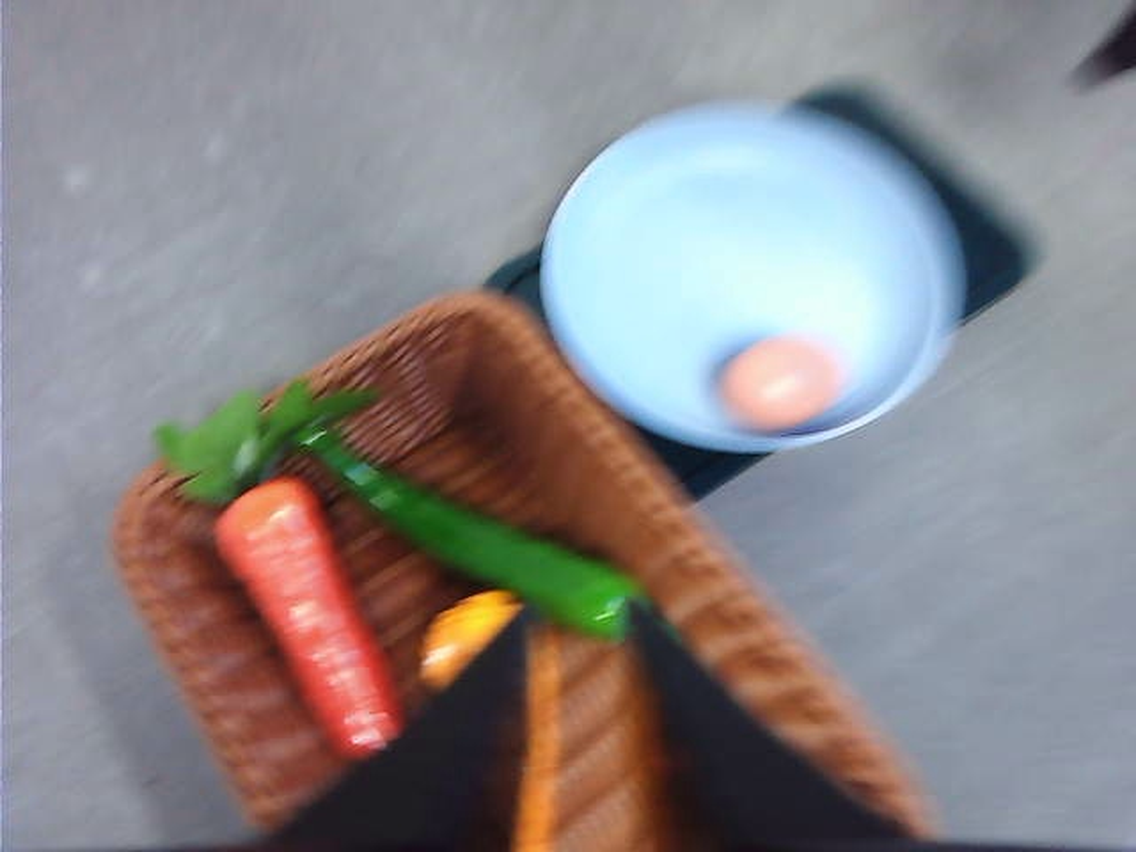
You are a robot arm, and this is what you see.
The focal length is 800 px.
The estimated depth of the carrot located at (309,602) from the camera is 32.6 cm.
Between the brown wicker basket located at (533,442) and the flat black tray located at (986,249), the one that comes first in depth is the brown wicker basket.
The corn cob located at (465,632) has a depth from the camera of 31.4 cm.
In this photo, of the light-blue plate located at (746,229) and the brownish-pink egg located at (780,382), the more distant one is the light-blue plate.
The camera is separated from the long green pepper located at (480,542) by 35.1 cm.
